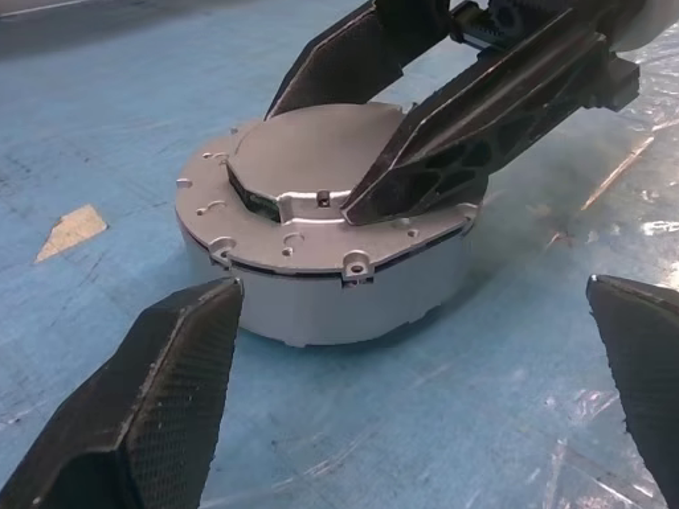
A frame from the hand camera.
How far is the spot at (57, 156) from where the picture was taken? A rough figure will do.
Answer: 27 cm.
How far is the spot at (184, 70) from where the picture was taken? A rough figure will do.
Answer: 37 cm.
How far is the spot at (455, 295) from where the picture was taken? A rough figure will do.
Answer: 17 cm.
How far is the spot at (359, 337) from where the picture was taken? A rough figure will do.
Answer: 14 cm.
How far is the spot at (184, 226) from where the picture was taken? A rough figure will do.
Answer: 14 cm.
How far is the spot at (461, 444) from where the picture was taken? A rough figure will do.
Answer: 13 cm.
